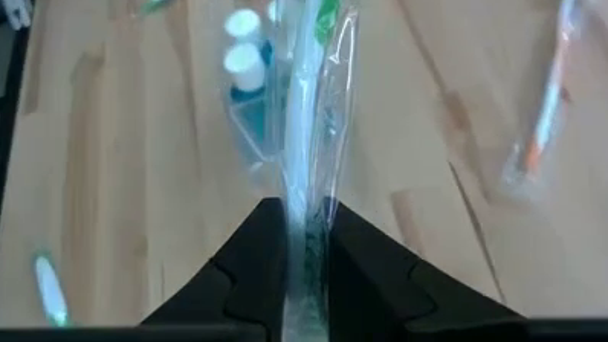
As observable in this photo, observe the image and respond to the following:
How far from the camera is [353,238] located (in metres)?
0.088

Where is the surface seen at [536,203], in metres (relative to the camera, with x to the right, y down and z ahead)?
(0.139, 0.019, 0.315)

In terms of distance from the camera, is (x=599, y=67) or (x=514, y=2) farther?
(x=514, y=2)

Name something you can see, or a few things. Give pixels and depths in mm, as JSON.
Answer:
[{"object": "green toothbrush", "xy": [321, 16], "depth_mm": 105}]

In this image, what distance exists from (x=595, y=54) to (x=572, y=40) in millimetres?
18

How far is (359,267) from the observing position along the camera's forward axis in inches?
3.18

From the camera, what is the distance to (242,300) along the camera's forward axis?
0.065 meters

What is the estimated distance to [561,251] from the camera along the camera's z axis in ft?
0.987

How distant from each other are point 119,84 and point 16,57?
0.154 metres

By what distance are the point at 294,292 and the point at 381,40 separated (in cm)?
32.8

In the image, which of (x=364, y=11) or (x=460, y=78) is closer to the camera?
(x=460, y=78)

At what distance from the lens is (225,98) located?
1.335 ft

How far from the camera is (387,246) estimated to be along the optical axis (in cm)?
8.6

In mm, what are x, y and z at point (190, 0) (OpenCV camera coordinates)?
(-111, -166, 469)

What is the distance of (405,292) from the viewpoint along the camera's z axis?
0.070m

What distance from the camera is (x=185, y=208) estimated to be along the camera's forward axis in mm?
370

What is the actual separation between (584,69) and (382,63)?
134 mm

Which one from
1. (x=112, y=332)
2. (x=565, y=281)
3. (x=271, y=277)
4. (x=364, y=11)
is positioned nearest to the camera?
(x=112, y=332)
